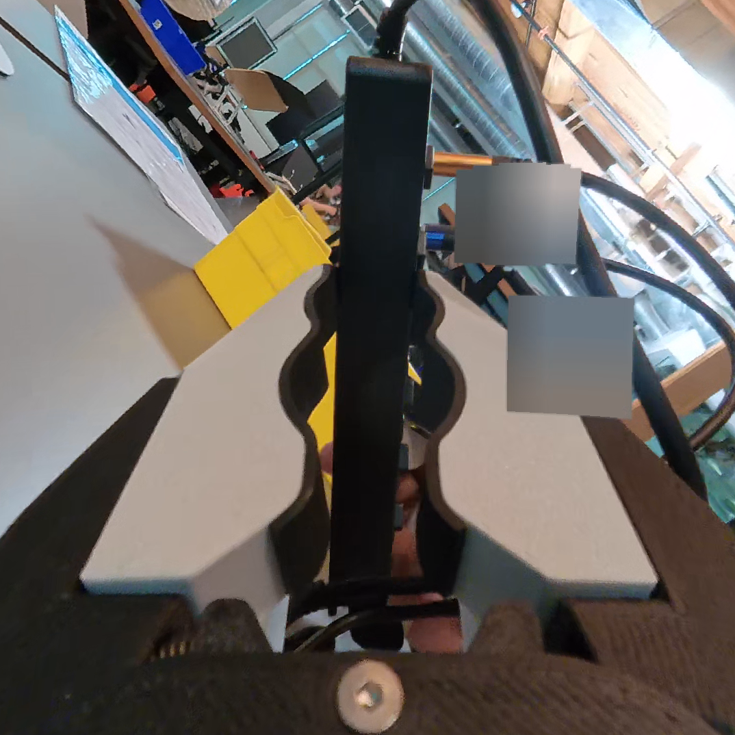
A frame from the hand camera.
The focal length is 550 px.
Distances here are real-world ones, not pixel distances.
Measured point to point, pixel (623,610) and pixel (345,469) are 9.1 centimeters apart.
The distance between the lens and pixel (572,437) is 8.4 centimeters.
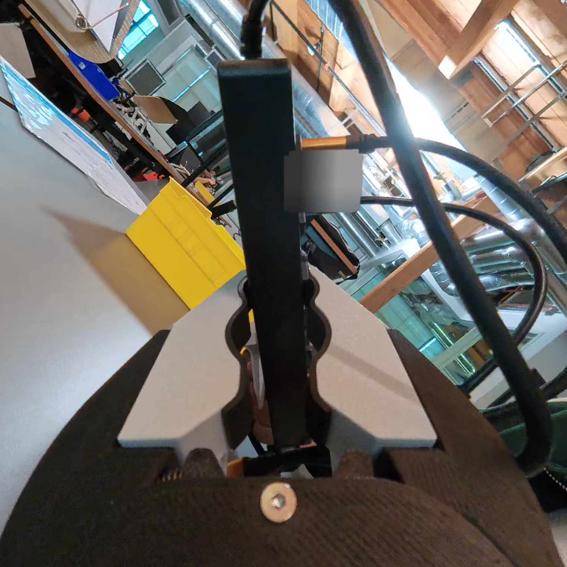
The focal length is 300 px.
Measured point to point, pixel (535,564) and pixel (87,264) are 33.3 centimeters apart.
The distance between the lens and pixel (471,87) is 300.9 centimeters.
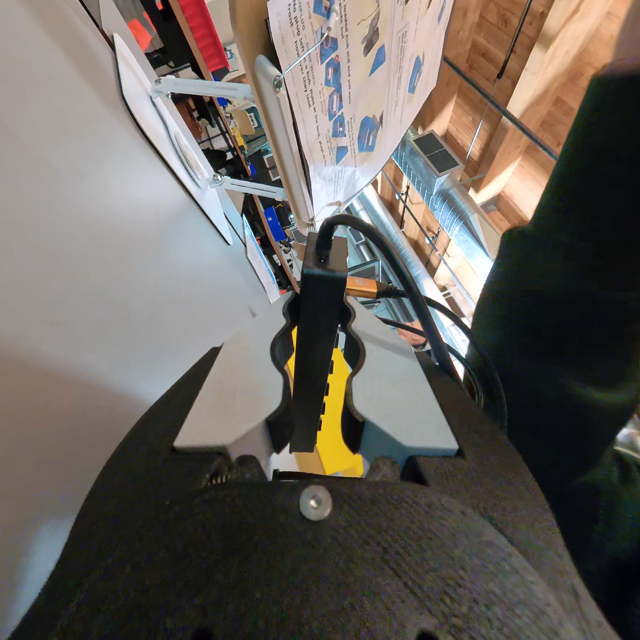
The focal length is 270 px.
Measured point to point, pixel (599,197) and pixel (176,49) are 180.1 centimeters apart.
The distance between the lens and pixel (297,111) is 28.9 centimeters.
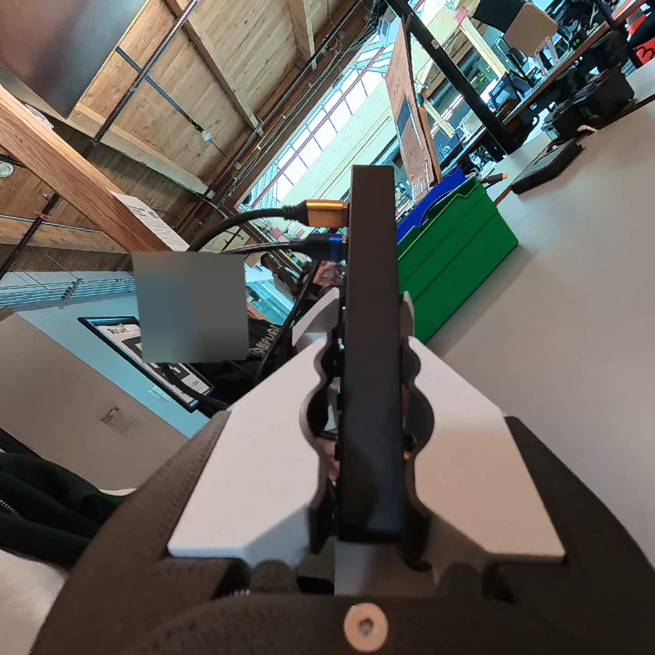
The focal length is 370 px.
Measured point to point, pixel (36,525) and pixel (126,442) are 445.8 centimeters apart.
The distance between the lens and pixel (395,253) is 15.6 centimeters.
